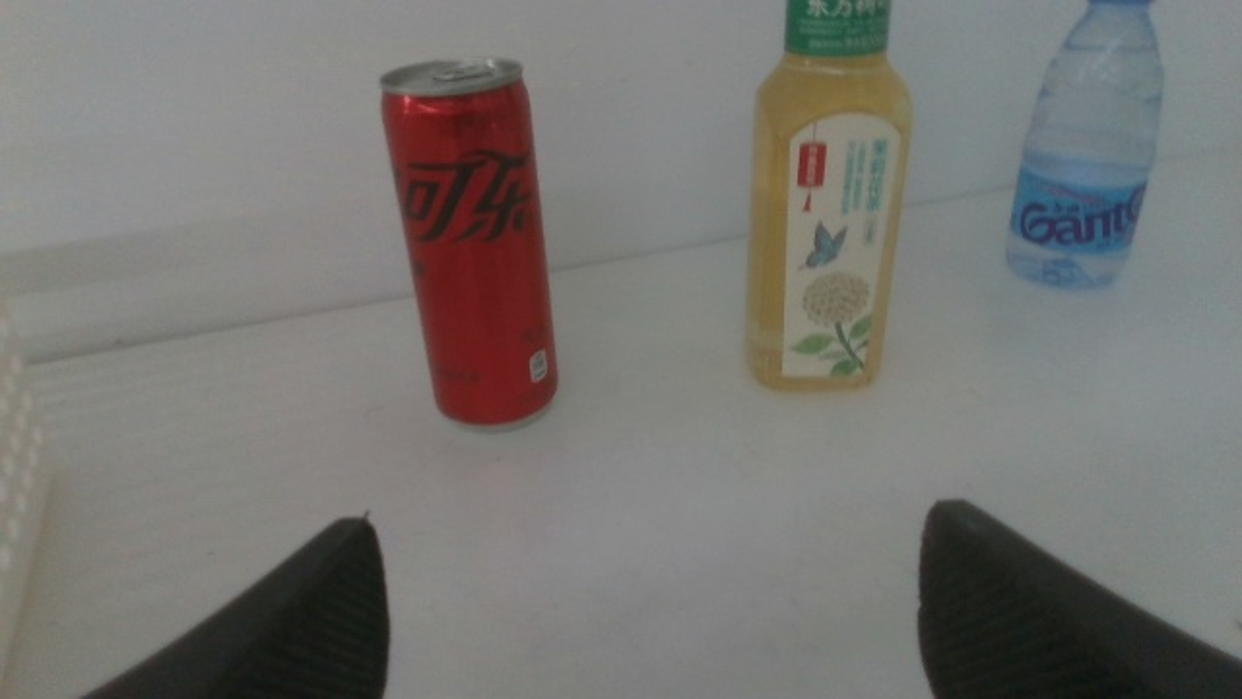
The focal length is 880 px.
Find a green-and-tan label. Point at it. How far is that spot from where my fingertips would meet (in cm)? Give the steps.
Where the fingertips would meet: pixel (658, 565), depth ≈ 11.9 cm
Green-and-tan label: pixel (835, 28), depth ≈ 33.3 cm
Forward = object depth − fingertip depth = 33.3 − 11.9 = 21.4 cm
Right of the fingertips ≈ 7.4 cm
Down from the fingertips ≈ -15.2 cm
Distance = √(forward² + right² + down²) = √(21.4² + 7.4² + (-15.2)²) = 27.3 cm
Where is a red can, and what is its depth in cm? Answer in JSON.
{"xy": [455, 99], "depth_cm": 30.4}
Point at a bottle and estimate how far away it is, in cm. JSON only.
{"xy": [1089, 152], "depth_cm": 45.6}
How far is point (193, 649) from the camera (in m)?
0.08
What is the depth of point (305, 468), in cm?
38.0
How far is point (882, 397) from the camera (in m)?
0.41
